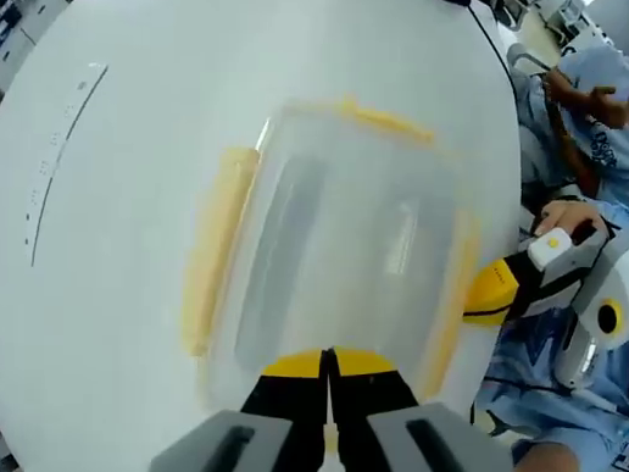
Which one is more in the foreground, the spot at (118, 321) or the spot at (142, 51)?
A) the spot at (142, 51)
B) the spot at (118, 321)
B)

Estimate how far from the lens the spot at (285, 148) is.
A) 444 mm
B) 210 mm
B)

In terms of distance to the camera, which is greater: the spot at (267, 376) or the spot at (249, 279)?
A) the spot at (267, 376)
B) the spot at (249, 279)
B)

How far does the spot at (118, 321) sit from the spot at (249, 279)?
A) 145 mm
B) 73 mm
A)

